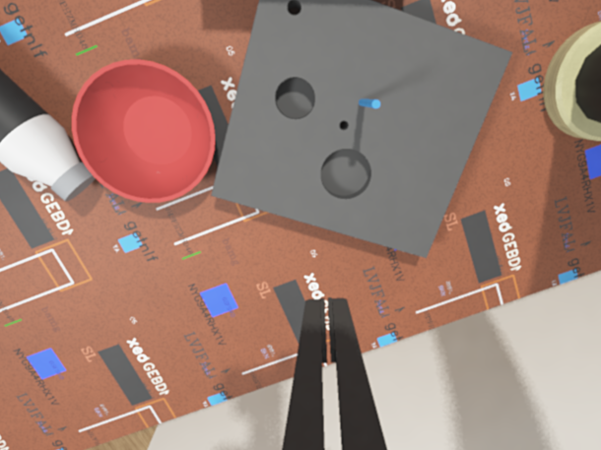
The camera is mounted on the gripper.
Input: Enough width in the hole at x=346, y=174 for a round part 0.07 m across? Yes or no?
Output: No
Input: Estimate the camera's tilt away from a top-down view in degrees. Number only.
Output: 17
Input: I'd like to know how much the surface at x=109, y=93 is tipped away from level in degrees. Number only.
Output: 55
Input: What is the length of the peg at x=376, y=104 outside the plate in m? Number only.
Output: 0.06
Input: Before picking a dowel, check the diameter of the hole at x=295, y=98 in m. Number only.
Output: 0.03
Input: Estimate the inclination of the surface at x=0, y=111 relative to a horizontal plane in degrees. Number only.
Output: 32
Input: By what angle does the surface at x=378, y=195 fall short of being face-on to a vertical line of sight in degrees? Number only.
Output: 0
